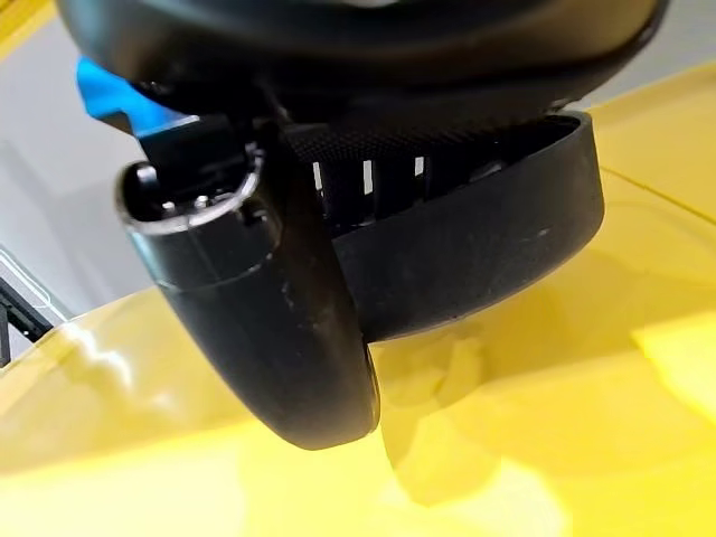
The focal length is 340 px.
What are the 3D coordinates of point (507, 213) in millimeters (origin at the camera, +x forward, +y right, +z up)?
(75, 33, 15)

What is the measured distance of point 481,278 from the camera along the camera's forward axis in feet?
0.25

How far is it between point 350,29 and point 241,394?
0.06 meters

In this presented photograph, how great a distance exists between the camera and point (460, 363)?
0.548 feet

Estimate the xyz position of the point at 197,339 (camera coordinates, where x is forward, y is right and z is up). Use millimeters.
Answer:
(62, -29, -11)

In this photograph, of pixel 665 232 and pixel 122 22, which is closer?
pixel 122 22

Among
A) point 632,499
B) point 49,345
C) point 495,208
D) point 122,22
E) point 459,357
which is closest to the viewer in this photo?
point 122,22

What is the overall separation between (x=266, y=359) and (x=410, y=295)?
0.03 meters

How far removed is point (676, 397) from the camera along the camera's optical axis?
0.414ft

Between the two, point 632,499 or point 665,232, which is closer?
point 632,499

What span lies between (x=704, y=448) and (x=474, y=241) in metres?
0.12

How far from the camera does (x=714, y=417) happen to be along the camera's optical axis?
11.7 centimetres

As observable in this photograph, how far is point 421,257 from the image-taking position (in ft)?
0.24

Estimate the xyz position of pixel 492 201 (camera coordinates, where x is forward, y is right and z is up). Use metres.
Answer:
(0.074, 0.029, 0.017)

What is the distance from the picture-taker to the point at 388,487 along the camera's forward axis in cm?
13.7

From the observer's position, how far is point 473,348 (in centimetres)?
17.1

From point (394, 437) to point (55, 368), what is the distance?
53.8 centimetres

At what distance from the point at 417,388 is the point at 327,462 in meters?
0.05

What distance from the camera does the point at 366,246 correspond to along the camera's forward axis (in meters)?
0.07

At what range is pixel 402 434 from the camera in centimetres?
15.0

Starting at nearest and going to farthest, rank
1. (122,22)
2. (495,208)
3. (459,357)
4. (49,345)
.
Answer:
(122,22) < (495,208) < (459,357) < (49,345)

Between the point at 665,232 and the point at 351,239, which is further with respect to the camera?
the point at 665,232

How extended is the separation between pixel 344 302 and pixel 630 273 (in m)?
0.18
